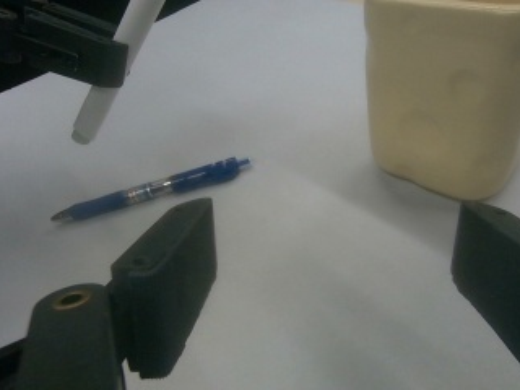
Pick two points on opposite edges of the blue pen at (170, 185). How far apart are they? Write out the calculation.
True size ~ 14.5 cm
Edge pixels: (53, 219), (250, 163)
Apparent size = sqrt((250 - 53)**2 + (219 - 163)**2) = 205 px
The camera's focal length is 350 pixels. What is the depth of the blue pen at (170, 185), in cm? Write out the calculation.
Depth = focal length * true size / apparent size = 350 * 14.5 / 205 = 24.8 cm
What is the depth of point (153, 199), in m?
0.255
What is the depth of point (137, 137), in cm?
31.3
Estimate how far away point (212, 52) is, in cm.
41.2
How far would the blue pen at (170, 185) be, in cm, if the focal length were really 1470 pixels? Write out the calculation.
Depth = focal length * true size / apparent size = 1470 * 14.5 / 205 = 104.0 cm
